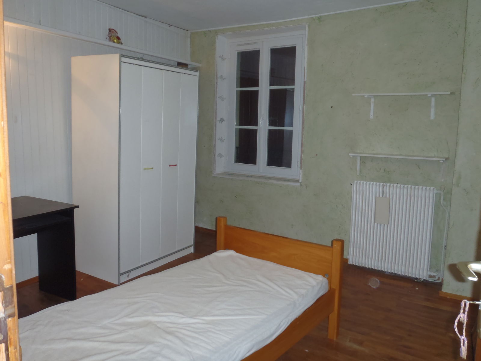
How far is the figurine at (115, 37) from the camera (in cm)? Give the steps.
Edge pixels: (109, 28), (118, 44)
Physical size ≈ 17.0 cm
Apparent size = √((118 − 109)² + (44 − 28)²) = 18 px
Focal length ≈ 390 px
Distance = focal length × physical size / apparent size = 390 × 17.0 / 18 = 368.3 cm
